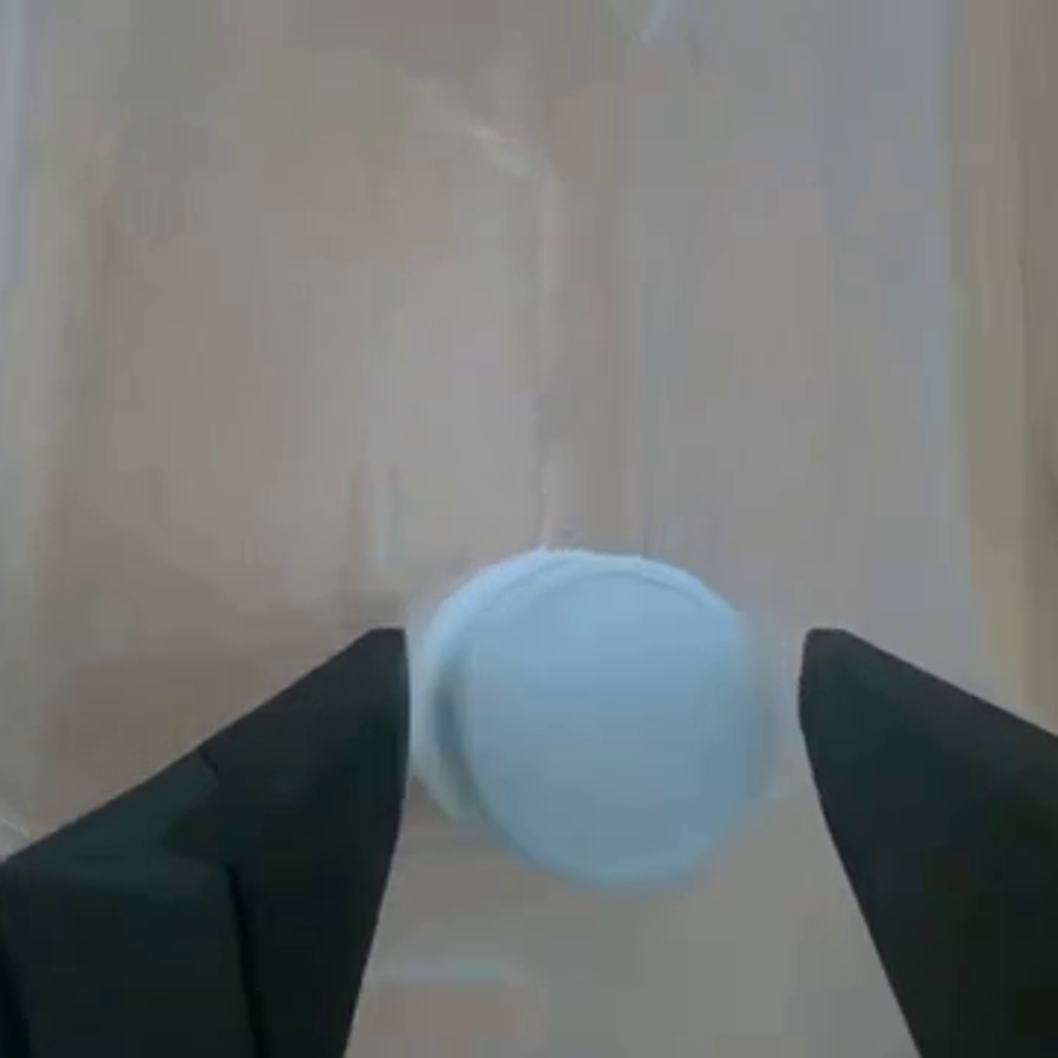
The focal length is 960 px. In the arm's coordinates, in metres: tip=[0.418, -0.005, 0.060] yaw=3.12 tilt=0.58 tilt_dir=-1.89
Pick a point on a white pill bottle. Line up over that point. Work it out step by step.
White pill bottle: pixel (589, 715)
Spot straight below the gripper: (589, 691)
Gap right in the picture ~ -0.003 m
Gap up in the picture ~ -0.002 m
Picture right, in the arm's axes = (cos(yaw), sin(yaw)) = (cos(3.12), sin(3.12)) = (-1.000, 0.022)
Picture up, in the arm's axes = (-sin(yaw), cos(yaw)) = (-0.022, -1.000)
Move = gap right * picture right + gap up * picture up = -0.003 * (-1.000, 0.022) + (-0.002) * (-0.022, -1.000) = (0.003, 0.002) m
Target = tip + move = (0.418, -0.005) + (0.003, 0.002) = (0.421, -0.003) m
Distance to move = sqrt(0.003**2 + 0.002**2) = 0.004 m
Lined up already (within 0.02 m)? 0.004 < 0.02, so yes
